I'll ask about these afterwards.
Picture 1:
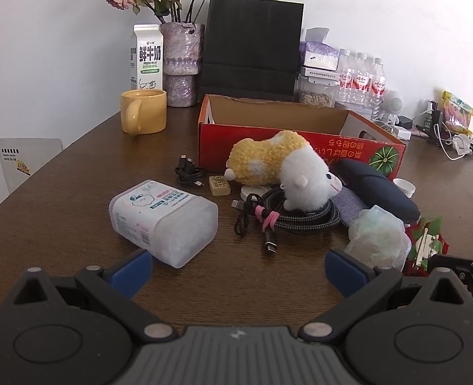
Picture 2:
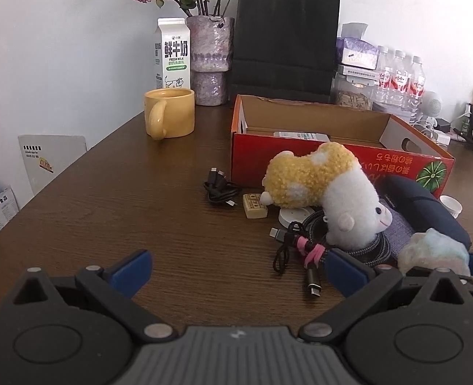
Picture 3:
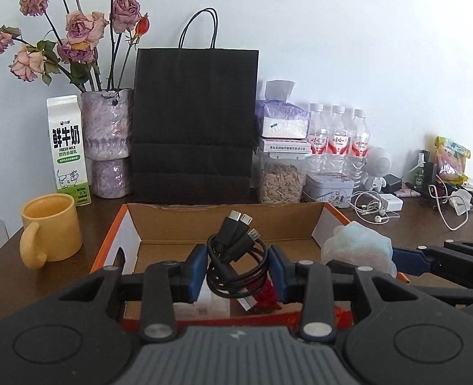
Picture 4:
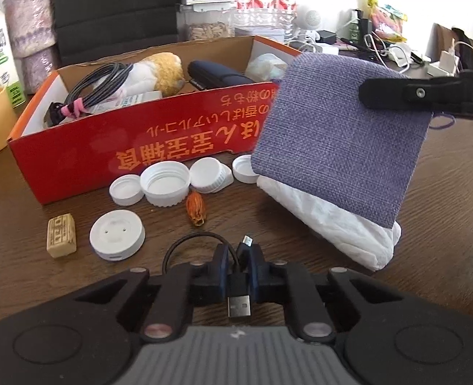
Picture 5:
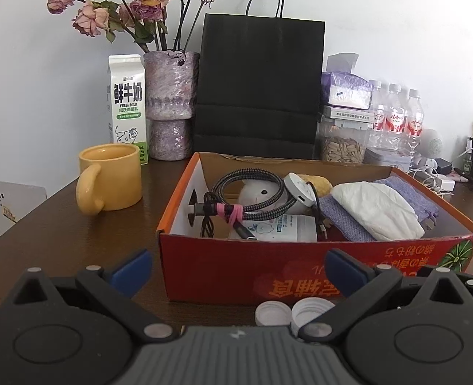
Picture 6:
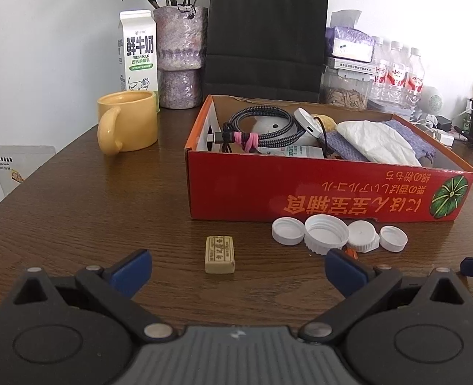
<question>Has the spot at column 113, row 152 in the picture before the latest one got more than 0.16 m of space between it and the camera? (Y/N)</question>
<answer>Y</answer>
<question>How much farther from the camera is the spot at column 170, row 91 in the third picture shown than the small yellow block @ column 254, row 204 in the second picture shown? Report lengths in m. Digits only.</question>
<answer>0.222</answer>
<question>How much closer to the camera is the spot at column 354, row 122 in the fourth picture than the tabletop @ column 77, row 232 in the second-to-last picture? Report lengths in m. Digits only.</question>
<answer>0.157</answer>
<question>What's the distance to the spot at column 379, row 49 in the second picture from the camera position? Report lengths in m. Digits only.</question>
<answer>0.619</answer>
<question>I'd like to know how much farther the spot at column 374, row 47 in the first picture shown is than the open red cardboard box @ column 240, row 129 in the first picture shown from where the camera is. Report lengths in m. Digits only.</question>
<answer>0.369</answer>
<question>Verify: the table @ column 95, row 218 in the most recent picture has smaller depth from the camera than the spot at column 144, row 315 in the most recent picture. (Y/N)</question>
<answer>N</answer>
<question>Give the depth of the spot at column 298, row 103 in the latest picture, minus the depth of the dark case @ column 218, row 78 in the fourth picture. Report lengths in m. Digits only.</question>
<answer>0.127</answer>
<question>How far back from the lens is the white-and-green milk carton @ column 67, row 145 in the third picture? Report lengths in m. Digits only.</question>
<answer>0.469</answer>
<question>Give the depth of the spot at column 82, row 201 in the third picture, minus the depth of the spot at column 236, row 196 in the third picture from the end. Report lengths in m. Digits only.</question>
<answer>0.309</answer>
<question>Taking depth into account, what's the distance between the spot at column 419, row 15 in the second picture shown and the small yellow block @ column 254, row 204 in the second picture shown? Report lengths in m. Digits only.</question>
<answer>0.820</answer>
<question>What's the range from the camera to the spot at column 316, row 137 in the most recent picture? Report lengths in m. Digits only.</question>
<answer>0.317</answer>
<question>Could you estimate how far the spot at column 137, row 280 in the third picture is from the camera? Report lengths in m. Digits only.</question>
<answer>0.093</answer>
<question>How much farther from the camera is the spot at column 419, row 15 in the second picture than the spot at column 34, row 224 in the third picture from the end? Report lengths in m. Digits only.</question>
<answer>0.368</answer>
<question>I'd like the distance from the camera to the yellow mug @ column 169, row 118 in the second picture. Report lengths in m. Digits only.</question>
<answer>0.457</answer>
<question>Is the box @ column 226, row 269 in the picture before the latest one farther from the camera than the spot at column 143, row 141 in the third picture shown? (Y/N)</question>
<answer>N</answer>
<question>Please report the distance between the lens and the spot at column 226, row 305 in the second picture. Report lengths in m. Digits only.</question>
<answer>0.196</answer>
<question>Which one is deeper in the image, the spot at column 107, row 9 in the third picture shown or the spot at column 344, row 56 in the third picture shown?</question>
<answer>spot at column 344, row 56 in the third picture shown</answer>
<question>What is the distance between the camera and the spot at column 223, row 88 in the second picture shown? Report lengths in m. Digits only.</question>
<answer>0.685</answer>
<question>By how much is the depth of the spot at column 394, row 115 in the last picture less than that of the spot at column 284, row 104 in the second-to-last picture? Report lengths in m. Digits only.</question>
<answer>0.116</answer>
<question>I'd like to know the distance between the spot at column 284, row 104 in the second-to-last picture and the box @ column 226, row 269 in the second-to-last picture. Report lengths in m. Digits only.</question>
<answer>0.420</answer>
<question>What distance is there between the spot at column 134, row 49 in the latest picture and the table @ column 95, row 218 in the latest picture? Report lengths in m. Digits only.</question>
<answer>0.393</answer>
